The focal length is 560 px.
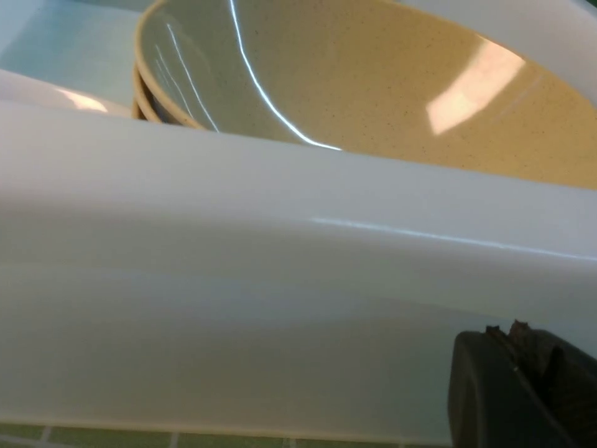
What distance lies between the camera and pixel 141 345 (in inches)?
5.58

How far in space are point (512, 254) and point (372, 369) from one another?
0.168 ft

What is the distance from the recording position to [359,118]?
322 millimetres

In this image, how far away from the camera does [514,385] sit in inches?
3.67

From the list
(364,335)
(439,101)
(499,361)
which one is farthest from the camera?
(439,101)

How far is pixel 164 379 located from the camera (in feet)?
0.504

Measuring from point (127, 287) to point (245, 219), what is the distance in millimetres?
32

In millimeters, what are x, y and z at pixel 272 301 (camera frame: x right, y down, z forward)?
(-6, 19, 137)

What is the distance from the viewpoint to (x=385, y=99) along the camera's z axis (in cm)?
32.3

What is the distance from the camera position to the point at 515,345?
0.106 m

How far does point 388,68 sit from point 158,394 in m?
0.233

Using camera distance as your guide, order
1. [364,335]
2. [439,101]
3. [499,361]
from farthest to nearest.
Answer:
[439,101] > [364,335] > [499,361]

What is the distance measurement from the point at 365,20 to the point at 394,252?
0.754ft

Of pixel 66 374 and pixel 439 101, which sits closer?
pixel 66 374

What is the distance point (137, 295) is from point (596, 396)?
9.3 centimetres

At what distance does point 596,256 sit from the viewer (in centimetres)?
12.4

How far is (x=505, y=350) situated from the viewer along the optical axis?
0.104 metres

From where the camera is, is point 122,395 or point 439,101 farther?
point 439,101

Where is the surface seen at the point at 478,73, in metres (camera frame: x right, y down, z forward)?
(0.098, -0.082, 0.309)

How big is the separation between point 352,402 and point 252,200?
0.078 meters

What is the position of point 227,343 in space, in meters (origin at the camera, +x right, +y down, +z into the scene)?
(-0.018, 0.030, 0.143)

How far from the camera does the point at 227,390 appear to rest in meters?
0.160
